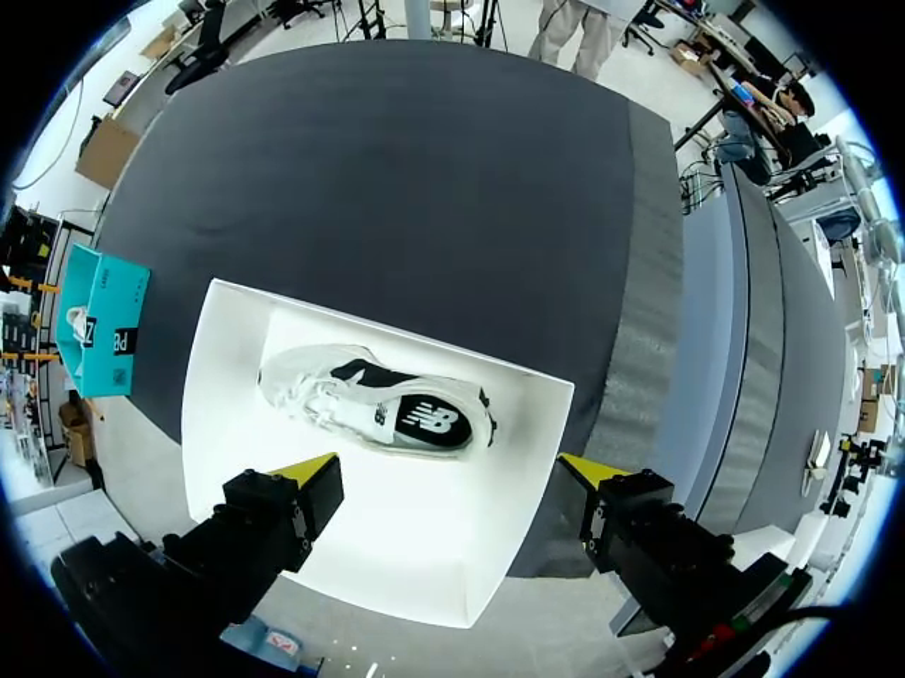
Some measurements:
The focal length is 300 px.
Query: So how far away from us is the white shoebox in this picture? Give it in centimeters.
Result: Approximately 36.2 centimeters.
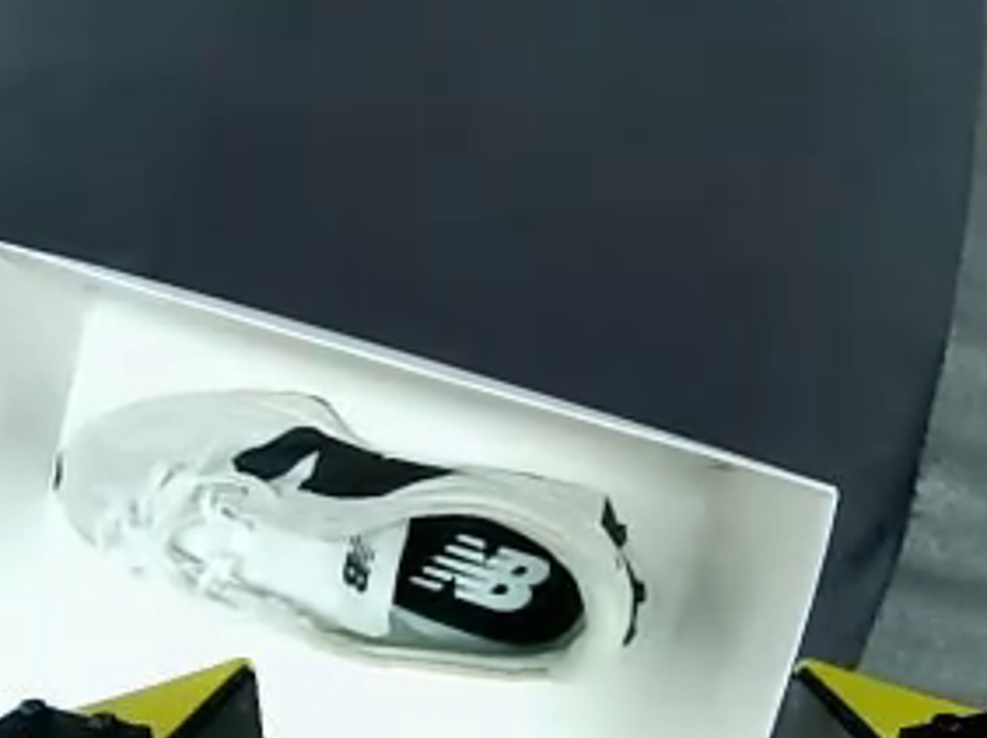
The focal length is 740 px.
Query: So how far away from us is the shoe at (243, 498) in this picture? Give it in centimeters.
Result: Approximately 29.0 centimeters.
